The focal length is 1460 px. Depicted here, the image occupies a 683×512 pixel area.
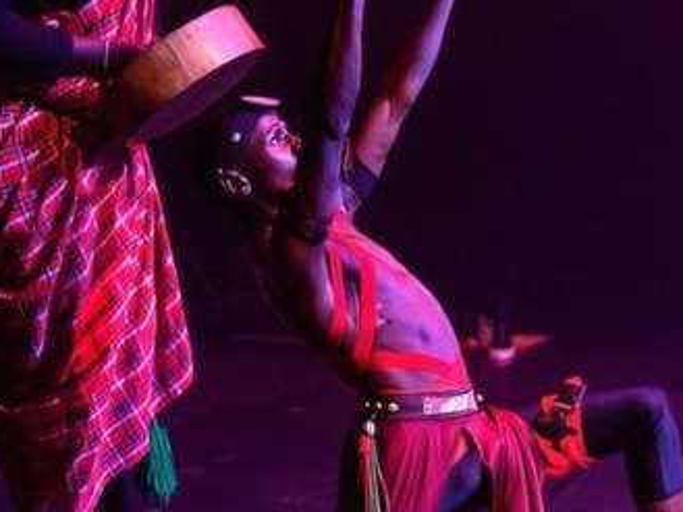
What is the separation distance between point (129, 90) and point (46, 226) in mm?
388

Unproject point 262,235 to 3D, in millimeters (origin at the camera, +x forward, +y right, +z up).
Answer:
(2548, -136, 36)

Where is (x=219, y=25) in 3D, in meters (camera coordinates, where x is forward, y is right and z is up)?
(2.88, -0.24, 0.45)

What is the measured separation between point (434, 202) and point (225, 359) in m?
3.33

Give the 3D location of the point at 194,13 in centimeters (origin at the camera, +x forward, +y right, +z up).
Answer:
(922, -92, 152)

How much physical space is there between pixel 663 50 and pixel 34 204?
7.37m

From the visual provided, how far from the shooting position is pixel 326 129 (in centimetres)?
228

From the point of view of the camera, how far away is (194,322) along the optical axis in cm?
818

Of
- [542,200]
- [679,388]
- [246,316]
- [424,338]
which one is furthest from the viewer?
[542,200]

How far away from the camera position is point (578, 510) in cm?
388

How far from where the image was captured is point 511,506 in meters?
2.52

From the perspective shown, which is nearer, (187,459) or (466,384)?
(466,384)

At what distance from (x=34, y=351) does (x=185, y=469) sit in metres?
1.44

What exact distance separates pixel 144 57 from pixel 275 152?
480mm

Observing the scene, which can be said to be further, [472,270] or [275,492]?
[472,270]

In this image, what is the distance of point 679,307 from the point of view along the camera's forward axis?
28.3 ft

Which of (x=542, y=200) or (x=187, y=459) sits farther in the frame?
(x=542, y=200)

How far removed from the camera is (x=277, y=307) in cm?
255

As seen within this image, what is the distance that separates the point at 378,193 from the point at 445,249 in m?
0.61

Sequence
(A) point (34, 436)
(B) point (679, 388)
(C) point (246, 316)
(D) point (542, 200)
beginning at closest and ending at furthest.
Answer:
(A) point (34, 436), (B) point (679, 388), (C) point (246, 316), (D) point (542, 200)

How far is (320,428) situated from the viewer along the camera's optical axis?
516cm

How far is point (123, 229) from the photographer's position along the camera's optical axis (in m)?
3.19

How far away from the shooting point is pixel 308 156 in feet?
7.55
